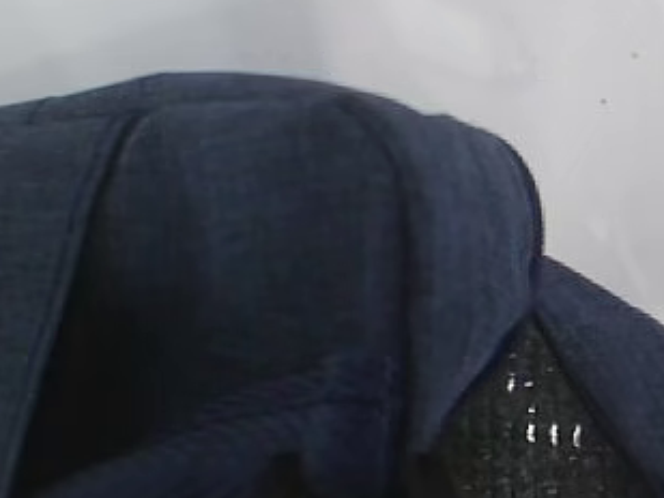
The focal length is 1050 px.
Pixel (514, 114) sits 42.9 cm from the camera.
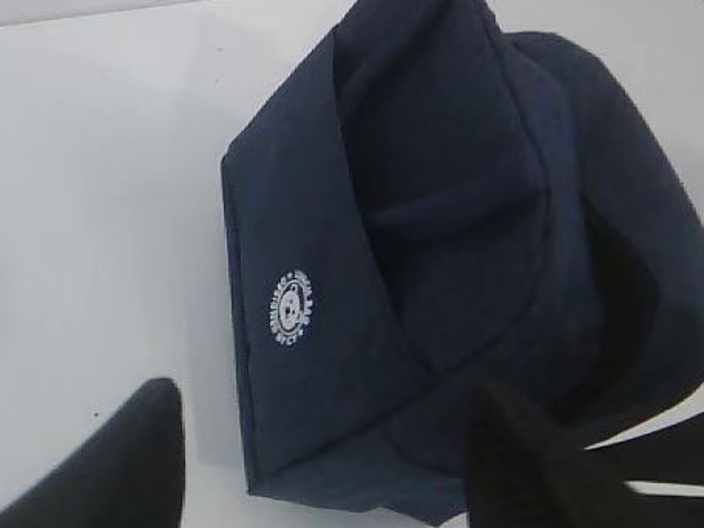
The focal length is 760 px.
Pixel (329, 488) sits 32.0 cm from the camera.
